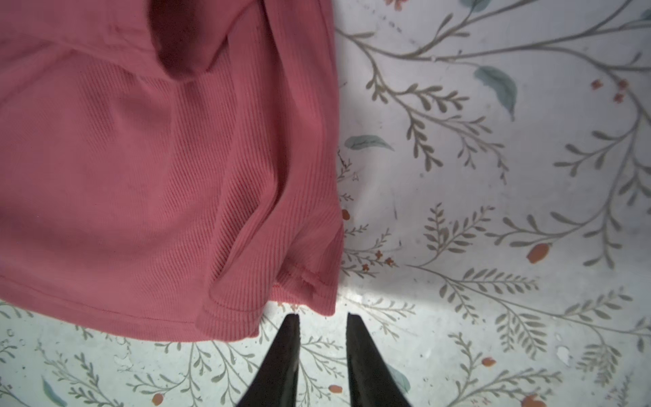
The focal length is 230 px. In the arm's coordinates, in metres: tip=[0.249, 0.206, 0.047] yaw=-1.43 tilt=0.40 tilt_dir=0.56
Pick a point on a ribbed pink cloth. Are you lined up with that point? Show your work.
Ribbed pink cloth: pixel (170, 212)
Spot straight below the gripper: (330, 292)
Error right in the picture ≈ -0.086 m
Error up in the picture ≈ 0.040 m
Picture right, in the arm's axes = (cos(yaw), sin(yaw)) = (cos(-1.43), sin(-1.43)) = (0.140, -0.990)
Picture up, in the arm's axes = (-sin(yaw), cos(yaw)) = (0.990, 0.140)
Move = error right · picture right + error up · picture up = -0.086 · (0.140, -0.990) + 0.040 · (0.990, 0.140) = (0.028, 0.091) m
Target = tip + move = (0.249, 0.206) + (0.028, 0.091) = (0.277, 0.297) m
Distance to move = √(0.028² + 0.091²) = 0.095 m
Lined up (within 0.02 m)? 0.095 ≥ 0.02, so no
